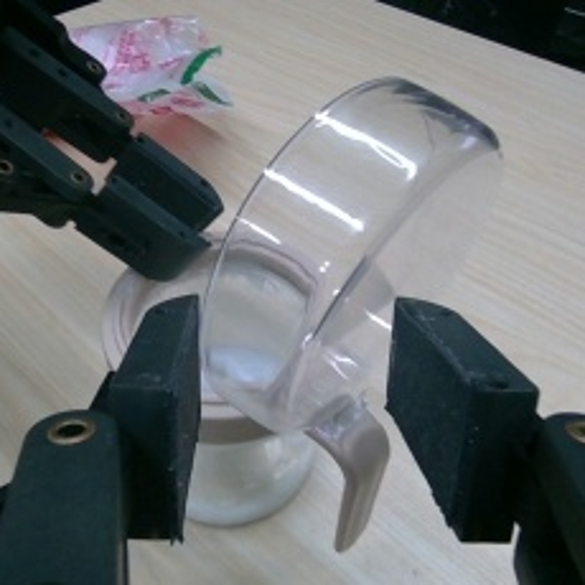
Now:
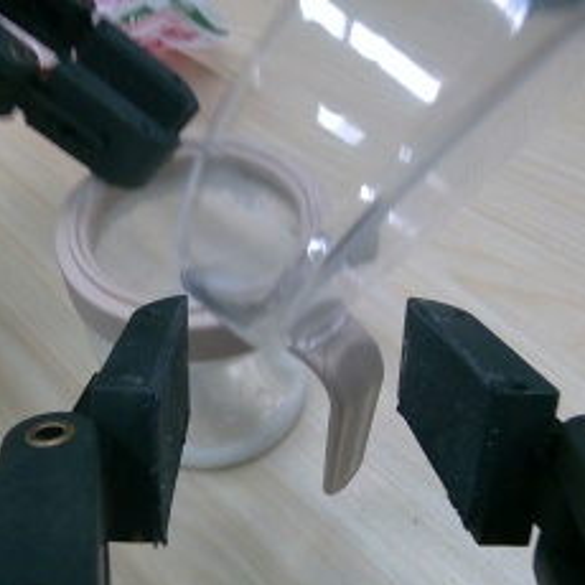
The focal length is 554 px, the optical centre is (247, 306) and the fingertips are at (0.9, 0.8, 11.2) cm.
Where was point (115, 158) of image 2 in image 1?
[154, 259]
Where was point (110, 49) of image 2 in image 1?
[146, 159]
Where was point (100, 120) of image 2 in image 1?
[144, 231]
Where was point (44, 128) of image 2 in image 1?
[94, 235]
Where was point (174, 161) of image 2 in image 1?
[201, 258]
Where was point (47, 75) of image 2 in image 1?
[100, 194]
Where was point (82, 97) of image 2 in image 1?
[130, 212]
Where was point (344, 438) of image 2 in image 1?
[356, 506]
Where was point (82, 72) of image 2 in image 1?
[127, 187]
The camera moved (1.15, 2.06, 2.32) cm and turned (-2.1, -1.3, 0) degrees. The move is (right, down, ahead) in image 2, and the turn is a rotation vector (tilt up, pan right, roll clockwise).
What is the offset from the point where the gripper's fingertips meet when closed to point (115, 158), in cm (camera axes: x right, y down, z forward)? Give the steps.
Same point in image 1: (154, 259)
Lens distortion: small
Without the rotation = (154, 259) rotated by (2.1, 1.3, 0) degrees = (167, 239)
Shift in y = 239 - 158 = 81 px
Pixels from centre = 239 - 306 = -67 px
Depth = (focal length * move down - pixels from centre * move ahead) / shift = (554 * 2.06 - (-67) * 2.32) / 81 = (1141.24 - (-155.44)) / 81 = 1296.68 / 81 = 16.0 cm
Right of the camera = (x - centre x) * depth / focal length = (115 - 247) * 16.0 / 554 = -3.8 cm
Down from the camera = (y - centre y) * depth / focal length = (158 - 306) * 16.0 / 554 = -4.3 cm
Offset = (right, down, depth) - fingertips = (-3.8, -4.3, 16.0) - (0.9, 0.8, 11.2) = (-4.7, -5.1, 4.8) cm
Is that point where the fingertips would close? no
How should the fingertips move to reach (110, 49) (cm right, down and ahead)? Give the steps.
Same point in image 1: (146, 159)
Lens distortion: small
Without the rotation = (146, 159) rotated by (2.1, 1.3, 0) degrees = (158, 138)
Shift in y = 138 - 49 = 89 px
Pixels from centre = 138 - 306 = -168 px
Depth = (focal length * move down - pixels from centre * move ahead) / shift = (554 * 2.06 - (-168) * 2.32) / 89 = (1141.24 - (-389.76)) / 89 = 1531 / 89 = 17.2 cm
Right of the camera = (x - centre x) * depth / focal length = (110 - 247) * 17.2 / 554 = -4.3 cm
Down from the camera = (y - centre y) * depth / focal length = (49 - 306) * 17.2 / 554 = -8.0 cm
Offset = (right, down, depth) - fingertips = (-4.3, -8.0, 17.2) - (0.9, 0.8, 11.2) = (-5.2, -8.8, 6.0) cm
Is that point where the fingertips would close? no
